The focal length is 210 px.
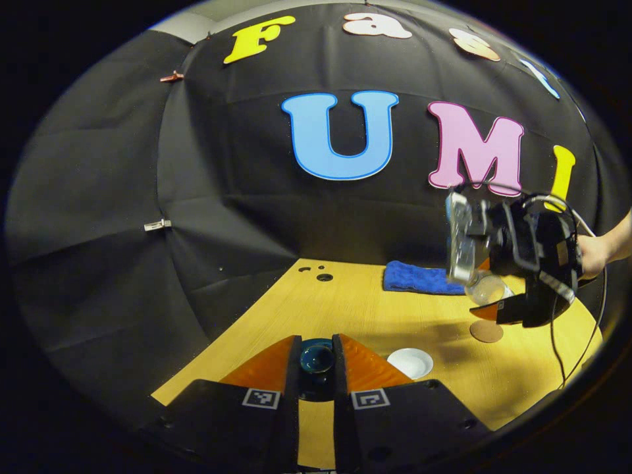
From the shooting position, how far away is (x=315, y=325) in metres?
0.451

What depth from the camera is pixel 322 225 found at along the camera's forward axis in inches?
27.92

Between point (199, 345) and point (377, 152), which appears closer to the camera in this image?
point (377, 152)

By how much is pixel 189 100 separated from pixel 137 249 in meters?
0.650

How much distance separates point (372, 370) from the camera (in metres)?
0.085

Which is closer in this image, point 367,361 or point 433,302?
point 367,361

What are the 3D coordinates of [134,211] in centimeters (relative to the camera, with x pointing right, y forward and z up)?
(-56.4, 46.4, 9.3)

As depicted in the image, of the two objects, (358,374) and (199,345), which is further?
(199,345)

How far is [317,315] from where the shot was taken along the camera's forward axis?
0.491 m

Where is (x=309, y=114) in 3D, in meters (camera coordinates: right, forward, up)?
(-0.016, 0.516, 0.409)

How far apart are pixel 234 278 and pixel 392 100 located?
896 mm

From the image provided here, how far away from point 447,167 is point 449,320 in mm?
489

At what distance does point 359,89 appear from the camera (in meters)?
0.451

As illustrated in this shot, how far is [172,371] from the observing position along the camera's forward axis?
0.509 m

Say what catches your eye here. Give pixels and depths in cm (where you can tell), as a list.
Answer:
- worktop (351,309): 51.0 cm
- white teacup (410,363): 27.4 cm
- coaster (486,330)
- dark teacup lid (316,359): 10.8 cm
- blue cloth (421,278): 61.6 cm

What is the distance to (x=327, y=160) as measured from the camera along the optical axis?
576 millimetres

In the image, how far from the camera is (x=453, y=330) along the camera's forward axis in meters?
0.373

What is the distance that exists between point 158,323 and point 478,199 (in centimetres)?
118.5
